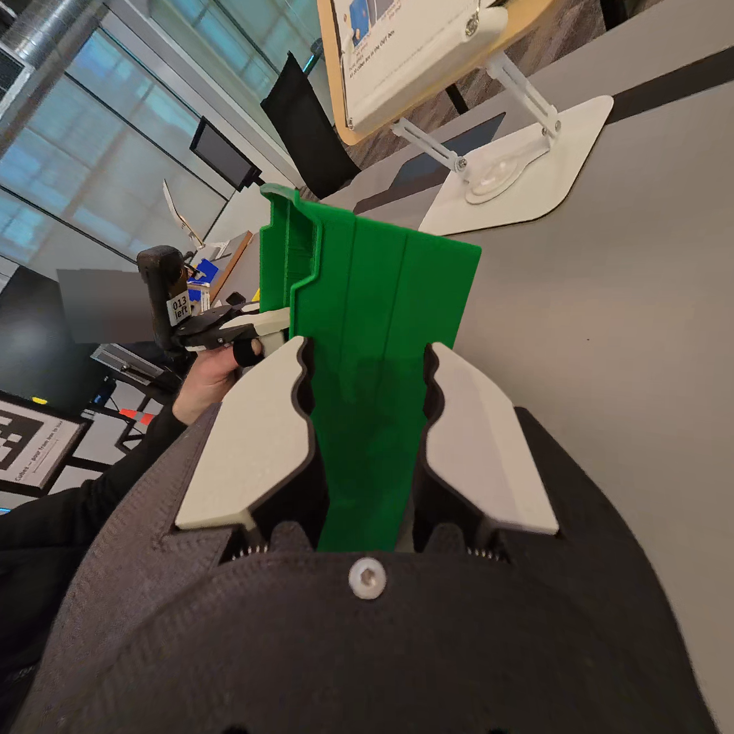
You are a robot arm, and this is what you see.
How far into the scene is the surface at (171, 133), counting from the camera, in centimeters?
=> Depth: 425.2 centimeters.
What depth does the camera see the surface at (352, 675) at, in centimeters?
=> About 4.0 centimeters.
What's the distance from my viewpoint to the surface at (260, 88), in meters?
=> About 4.537 meters.
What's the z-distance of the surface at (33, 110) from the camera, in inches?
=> 132.6 inches.
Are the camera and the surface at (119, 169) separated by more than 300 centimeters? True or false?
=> true
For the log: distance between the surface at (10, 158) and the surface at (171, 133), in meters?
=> Approximately 1.775 meters.
